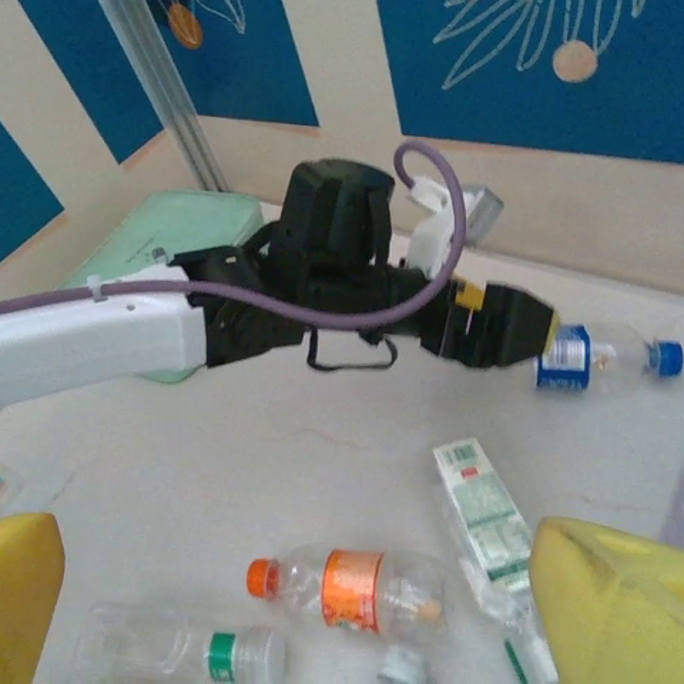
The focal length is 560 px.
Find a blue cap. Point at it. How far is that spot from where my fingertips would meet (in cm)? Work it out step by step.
Where the fingertips would meet: at (297, 542), depth ≈ 9.4 cm
Blue cap: at (670, 352), depth ≈ 46.8 cm
Ahead = object depth - fingertip depth = 46.8 - 9.4 = 37.4 cm
Right of the fingertips ≈ 32.0 cm
Down from the fingertips ≈ -2.5 cm
Straight-line distance = √(ahead² + right² + down²) = √(37.4² + 32.0² + (-2.5)²) = 49.3 cm
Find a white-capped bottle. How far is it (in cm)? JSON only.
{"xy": [128, 641], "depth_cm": 43.2}
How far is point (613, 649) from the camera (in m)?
0.072
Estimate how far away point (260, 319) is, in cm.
37.2
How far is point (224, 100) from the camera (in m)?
0.804
